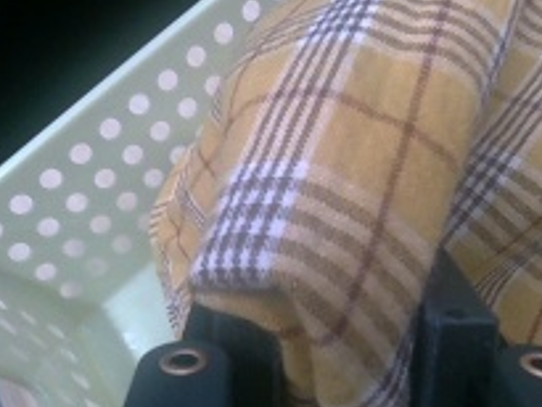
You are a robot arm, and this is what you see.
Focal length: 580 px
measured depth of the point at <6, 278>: 22.7cm
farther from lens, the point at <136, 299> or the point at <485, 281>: The point at <136, 299>
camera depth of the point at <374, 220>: 7.0cm
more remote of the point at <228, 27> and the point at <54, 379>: The point at <228, 27>
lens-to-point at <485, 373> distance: 7.5cm
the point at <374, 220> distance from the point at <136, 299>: 20.9cm
